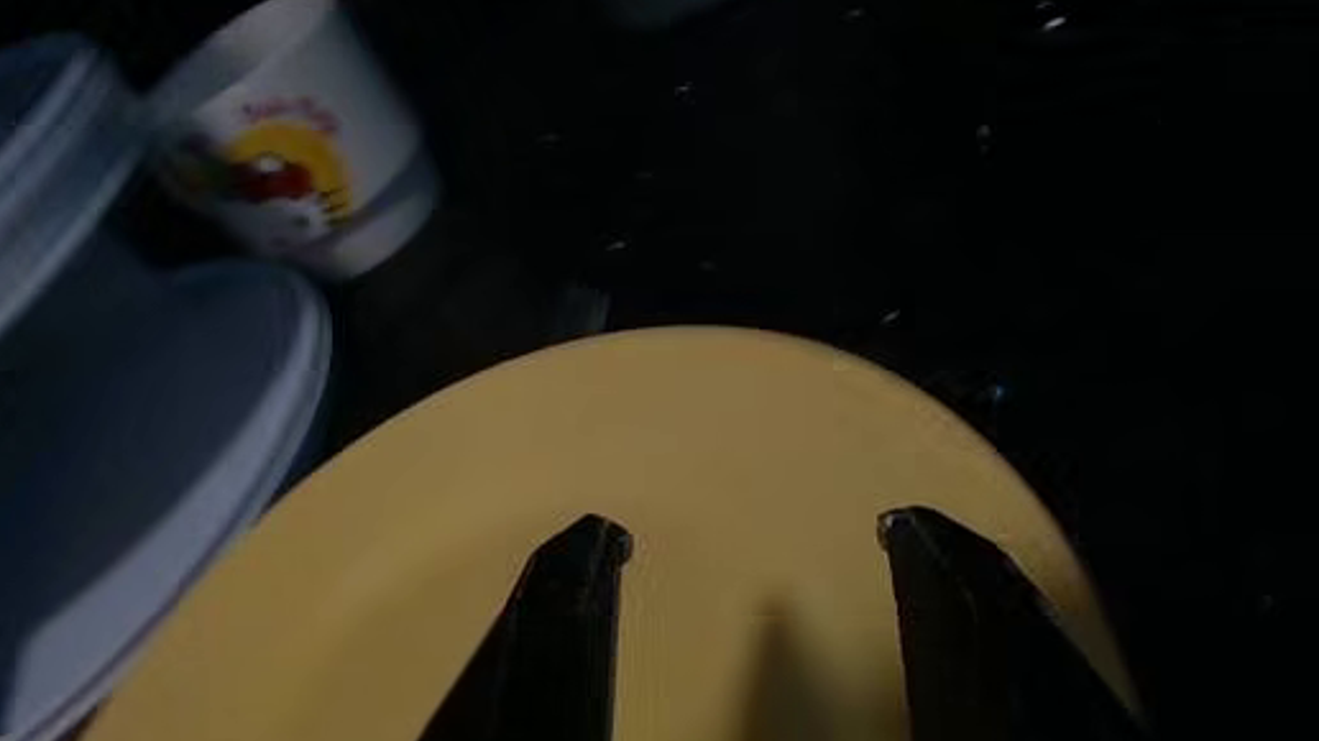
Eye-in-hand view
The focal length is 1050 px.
Would the small cup go between two walls 0.049 m apart? Write 1 for yes and 0 for no.
0
Need depth of the small cup from the camera. Reply in plain English.
Around 0.342 m.
